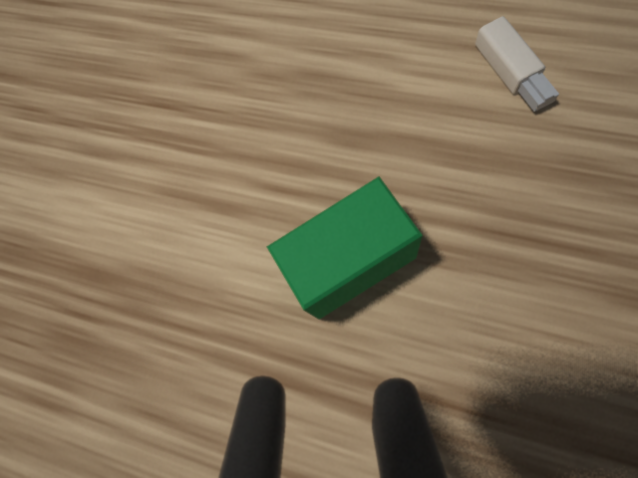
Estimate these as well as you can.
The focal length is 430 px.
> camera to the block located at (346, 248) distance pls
0.176 metres
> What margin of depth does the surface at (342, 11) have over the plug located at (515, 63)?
0.043 metres
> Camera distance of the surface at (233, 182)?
0.242 metres
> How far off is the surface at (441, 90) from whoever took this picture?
0.238 metres
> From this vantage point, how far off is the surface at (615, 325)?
0.193 metres
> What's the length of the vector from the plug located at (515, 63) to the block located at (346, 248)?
0.136 metres
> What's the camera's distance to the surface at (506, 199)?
0.216 metres
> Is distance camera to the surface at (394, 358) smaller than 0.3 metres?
yep
